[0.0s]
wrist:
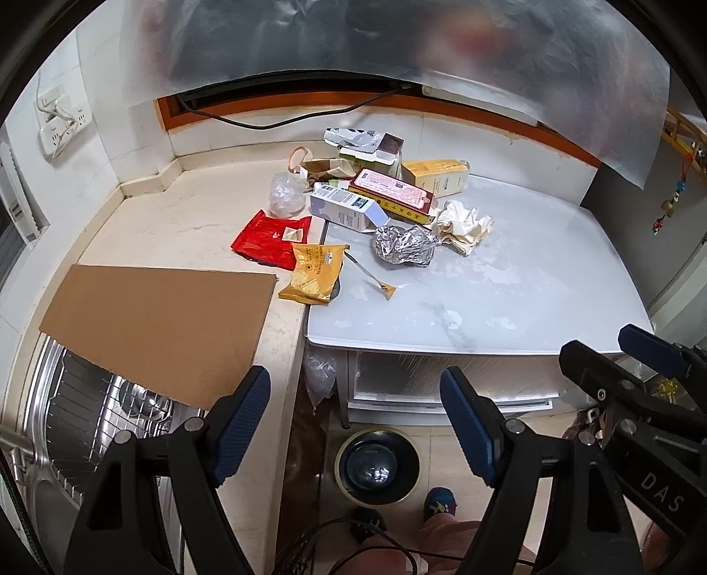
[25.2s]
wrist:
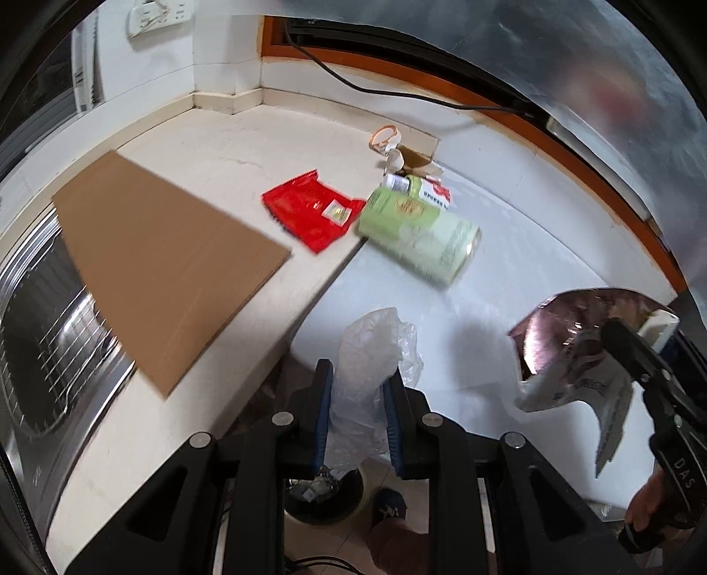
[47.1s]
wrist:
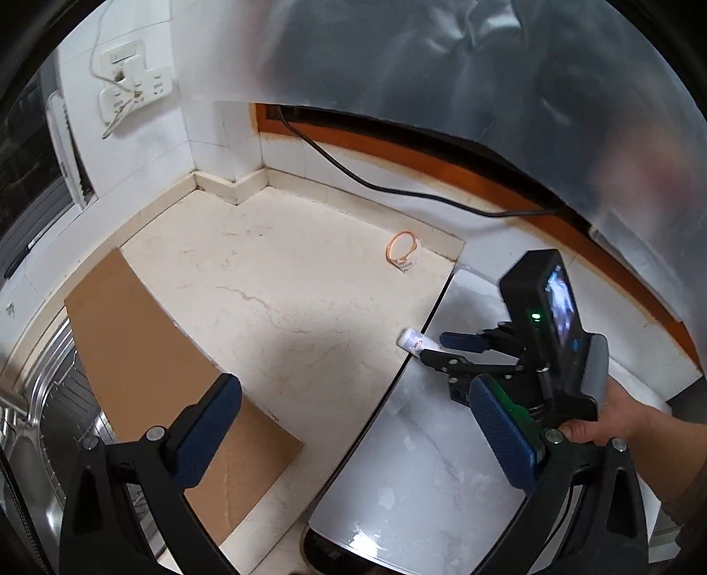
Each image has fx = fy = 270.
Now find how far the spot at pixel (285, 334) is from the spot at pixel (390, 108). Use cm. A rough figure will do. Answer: approximately 27cm
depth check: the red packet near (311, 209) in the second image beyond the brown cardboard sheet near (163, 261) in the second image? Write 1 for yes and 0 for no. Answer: 1
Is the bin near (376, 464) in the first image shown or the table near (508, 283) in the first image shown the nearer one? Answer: the table
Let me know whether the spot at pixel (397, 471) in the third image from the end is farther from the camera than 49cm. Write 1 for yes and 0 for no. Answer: 1
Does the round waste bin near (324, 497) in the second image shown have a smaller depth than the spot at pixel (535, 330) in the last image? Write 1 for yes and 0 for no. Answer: 0
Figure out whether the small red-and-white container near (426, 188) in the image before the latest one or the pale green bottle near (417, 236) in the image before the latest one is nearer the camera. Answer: the pale green bottle
